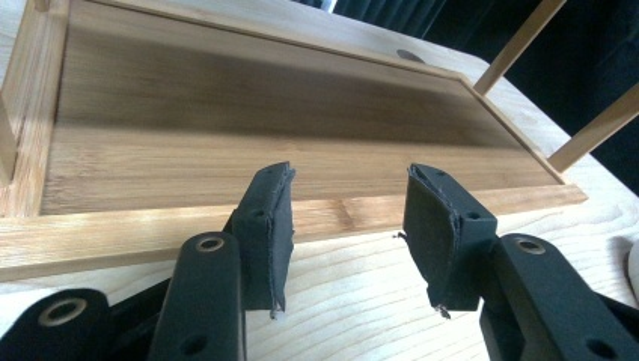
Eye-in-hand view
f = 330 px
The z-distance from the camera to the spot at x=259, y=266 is 7.7 cm.
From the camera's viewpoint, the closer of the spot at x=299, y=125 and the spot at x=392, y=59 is the spot at x=299, y=125.
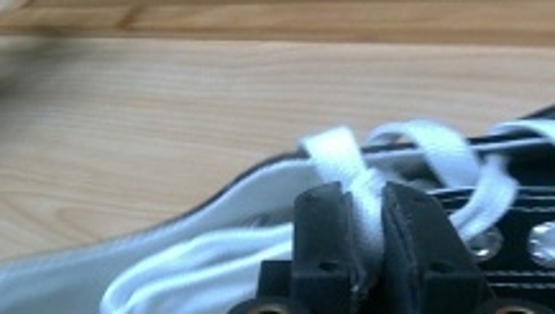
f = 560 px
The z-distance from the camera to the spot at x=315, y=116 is 25.3 cm.
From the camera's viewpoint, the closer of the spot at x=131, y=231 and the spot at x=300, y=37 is the spot at x=131, y=231.
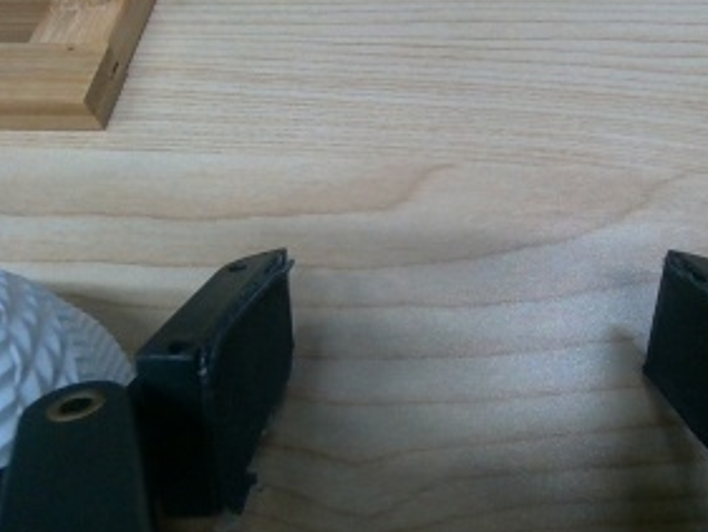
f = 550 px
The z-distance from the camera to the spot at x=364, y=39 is 15.0 cm.
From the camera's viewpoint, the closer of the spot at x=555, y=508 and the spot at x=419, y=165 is the spot at x=555, y=508.
